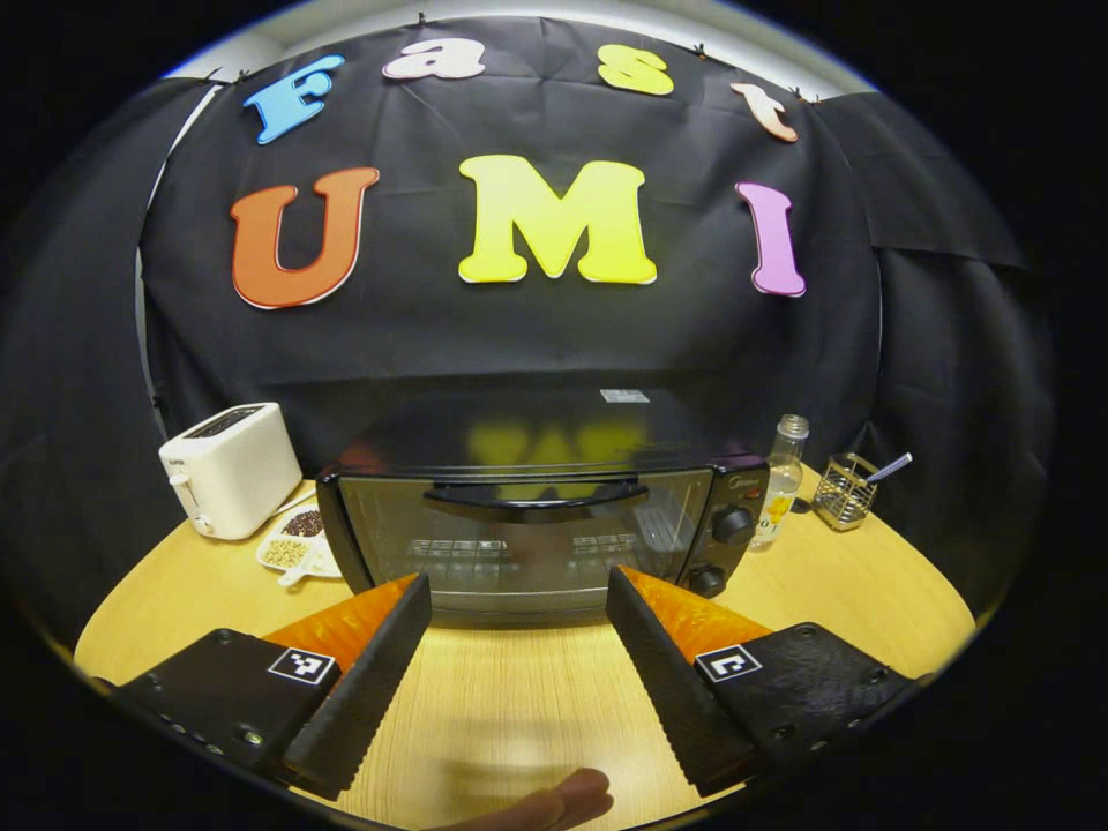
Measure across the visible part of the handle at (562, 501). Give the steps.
Real size ≈ 13.3 cm
Edge pixels: (426, 506), (645, 499)
Apparent size = sqrt((645 - 426)^2 + (506 - 499)^2) = 219 px
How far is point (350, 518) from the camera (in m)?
0.223
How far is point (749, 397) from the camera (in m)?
0.608
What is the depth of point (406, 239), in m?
0.497
